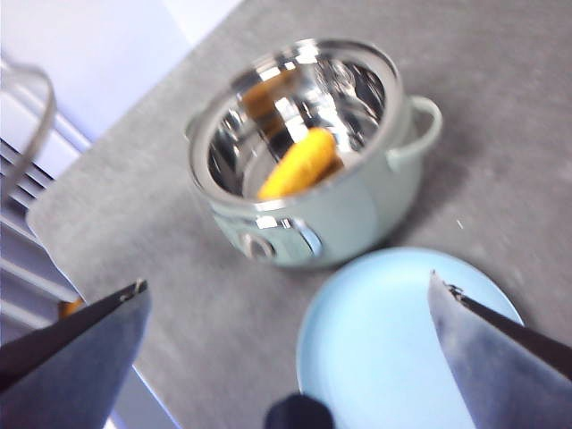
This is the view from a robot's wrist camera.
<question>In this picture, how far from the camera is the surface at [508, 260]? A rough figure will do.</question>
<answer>38 cm</answer>
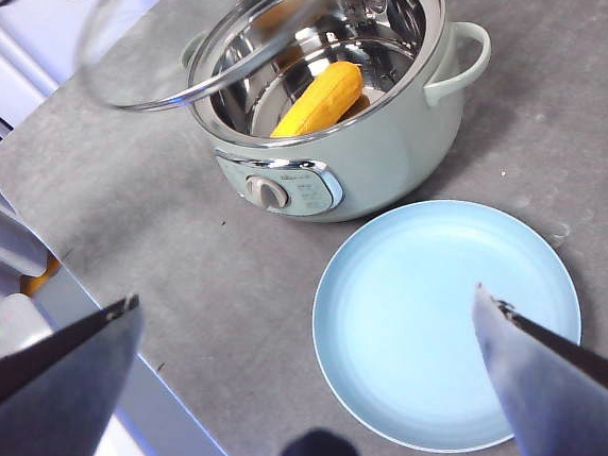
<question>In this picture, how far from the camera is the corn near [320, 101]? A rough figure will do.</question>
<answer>45 cm</answer>
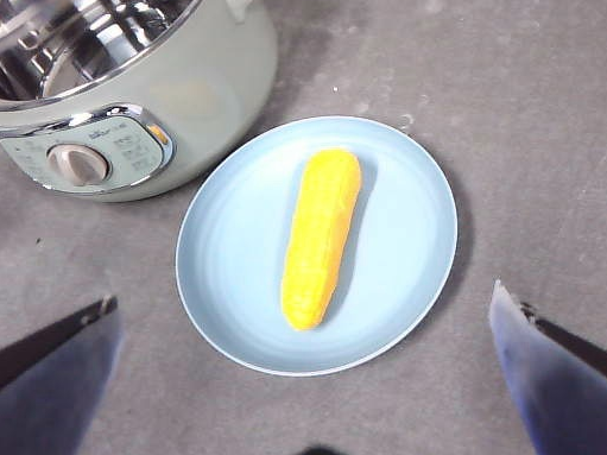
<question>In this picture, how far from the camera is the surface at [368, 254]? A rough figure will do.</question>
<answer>37 cm</answer>
